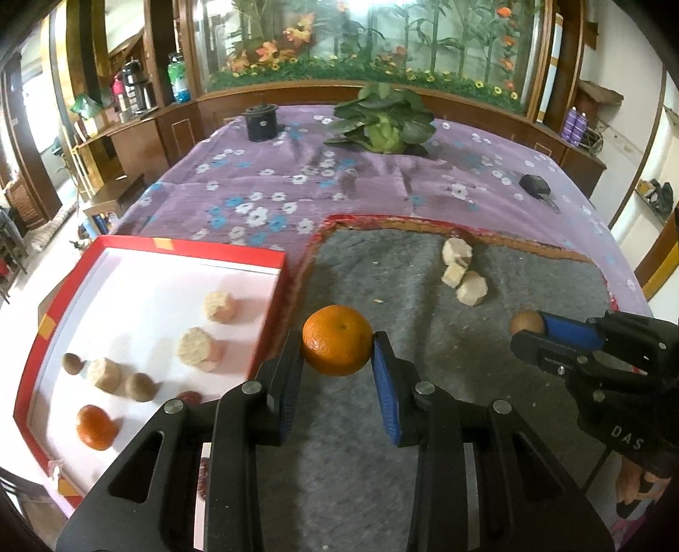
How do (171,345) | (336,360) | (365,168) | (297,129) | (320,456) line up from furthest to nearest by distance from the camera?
(297,129) → (365,168) → (171,345) → (320,456) → (336,360)

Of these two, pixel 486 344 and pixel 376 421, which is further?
pixel 486 344

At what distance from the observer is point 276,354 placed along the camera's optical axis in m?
0.173

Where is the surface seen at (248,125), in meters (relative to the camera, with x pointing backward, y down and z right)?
(-0.409, -0.282, -0.164)

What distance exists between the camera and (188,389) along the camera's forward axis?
15.0 cm

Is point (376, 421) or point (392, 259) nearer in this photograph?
point (376, 421)

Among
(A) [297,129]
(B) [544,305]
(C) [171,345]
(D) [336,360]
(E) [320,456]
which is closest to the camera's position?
(D) [336,360]

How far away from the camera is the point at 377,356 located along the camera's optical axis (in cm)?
10.2

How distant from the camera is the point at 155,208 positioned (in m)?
0.296

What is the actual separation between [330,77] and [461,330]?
129.3cm

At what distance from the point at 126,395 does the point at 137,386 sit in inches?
1.32

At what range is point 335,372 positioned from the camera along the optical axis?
0.108m

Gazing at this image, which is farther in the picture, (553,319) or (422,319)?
(422,319)

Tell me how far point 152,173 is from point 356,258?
1564mm

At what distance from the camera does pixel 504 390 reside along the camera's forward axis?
152 millimetres

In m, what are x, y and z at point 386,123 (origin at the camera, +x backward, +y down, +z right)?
(-0.336, -0.228, 0.075)

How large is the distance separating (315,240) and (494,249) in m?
0.187

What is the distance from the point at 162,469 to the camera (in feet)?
0.129

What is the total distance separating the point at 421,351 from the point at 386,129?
0.320 metres

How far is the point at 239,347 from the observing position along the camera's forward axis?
176mm

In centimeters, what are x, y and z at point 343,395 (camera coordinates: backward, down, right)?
(-15.5, 7.5, 0.4)

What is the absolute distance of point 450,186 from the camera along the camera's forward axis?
312 millimetres

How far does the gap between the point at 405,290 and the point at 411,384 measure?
0.133m
